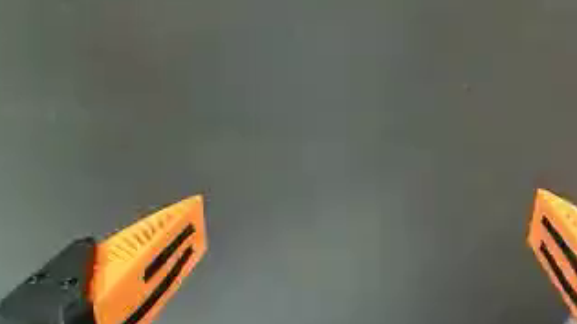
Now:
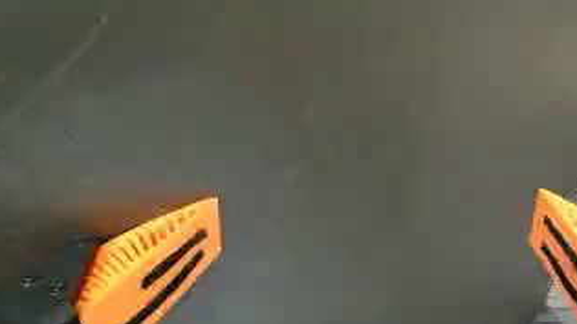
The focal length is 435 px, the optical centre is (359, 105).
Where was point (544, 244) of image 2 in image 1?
on the gripper
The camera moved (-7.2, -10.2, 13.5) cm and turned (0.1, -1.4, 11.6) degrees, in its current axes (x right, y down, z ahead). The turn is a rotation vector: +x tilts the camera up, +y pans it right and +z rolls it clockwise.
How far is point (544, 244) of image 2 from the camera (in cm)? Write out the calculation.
Same point in image 1: it moves with the camera, so can't triangulate
Depth by eye ≈ 16.4 cm
